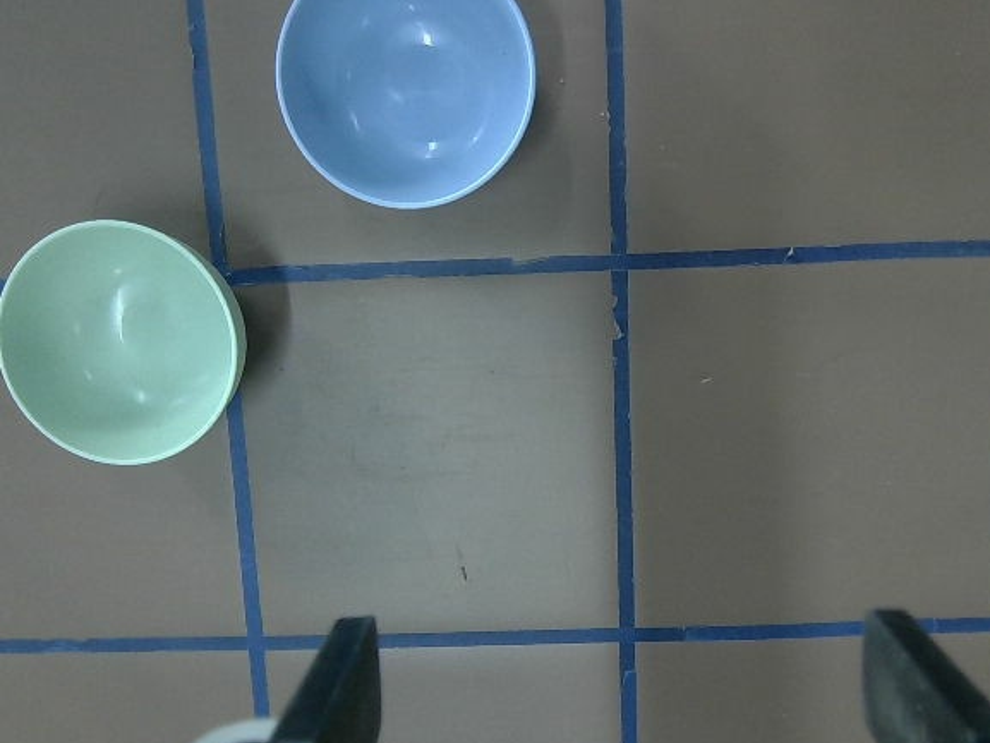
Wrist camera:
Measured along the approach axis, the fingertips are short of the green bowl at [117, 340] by 320 mm.
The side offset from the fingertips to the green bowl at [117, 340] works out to 277 mm left.
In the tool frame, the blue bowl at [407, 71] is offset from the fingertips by 98 mm left, 180 mm up and 314 mm forward.
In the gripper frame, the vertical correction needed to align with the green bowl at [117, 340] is 25 mm up.
